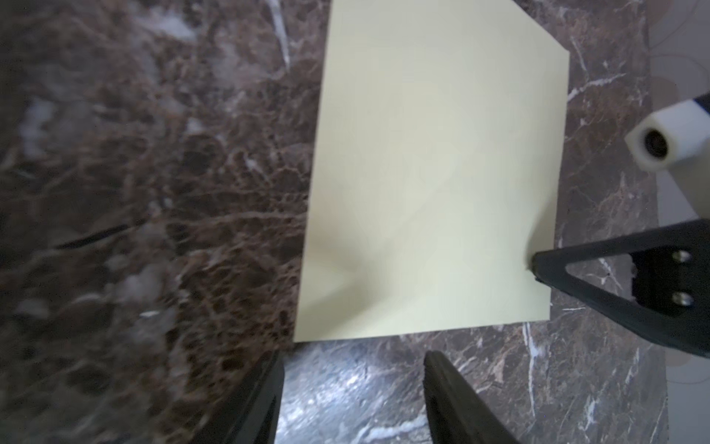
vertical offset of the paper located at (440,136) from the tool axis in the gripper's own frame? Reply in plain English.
The TCP, moving up or down in the gripper's own frame to center on the paper located at (440,136), needs to go 2.6 inches up.
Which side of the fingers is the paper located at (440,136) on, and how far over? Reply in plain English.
Compared with the fingertips, the paper located at (440,136) sits off to the side by 1.9 inches right.
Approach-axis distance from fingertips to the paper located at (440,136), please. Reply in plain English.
Along the tool axis, the paper located at (440,136) sits beyond the tool tip by 3.2 inches.
